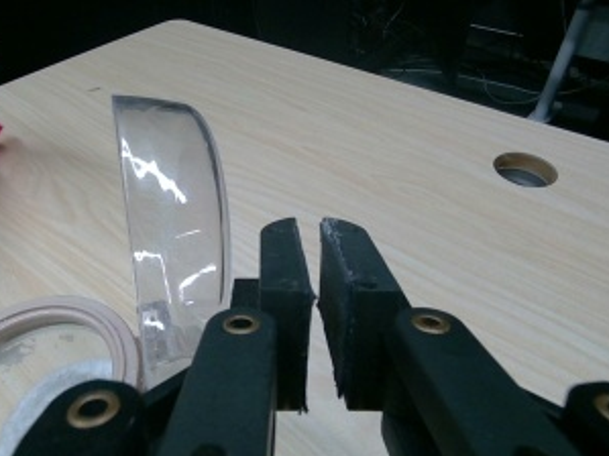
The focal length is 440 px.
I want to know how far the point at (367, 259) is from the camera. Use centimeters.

9.0 centimeters

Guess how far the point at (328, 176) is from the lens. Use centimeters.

37.5 centimeters

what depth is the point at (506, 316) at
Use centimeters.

27.6 centimeters

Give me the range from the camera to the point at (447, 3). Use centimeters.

160.0 centimeters

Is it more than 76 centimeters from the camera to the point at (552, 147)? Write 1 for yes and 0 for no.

0

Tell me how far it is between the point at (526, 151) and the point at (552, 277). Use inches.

5.8 inches

